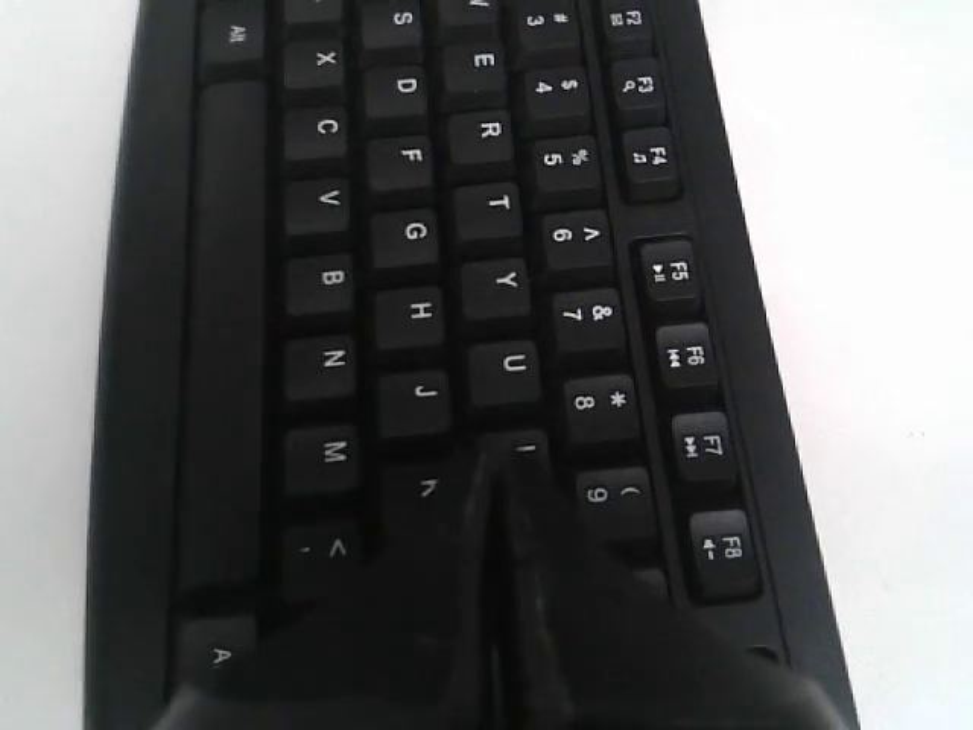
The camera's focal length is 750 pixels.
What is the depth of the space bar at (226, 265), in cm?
16.8
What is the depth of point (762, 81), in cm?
19.7
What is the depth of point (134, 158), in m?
0.177
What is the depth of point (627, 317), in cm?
16.0
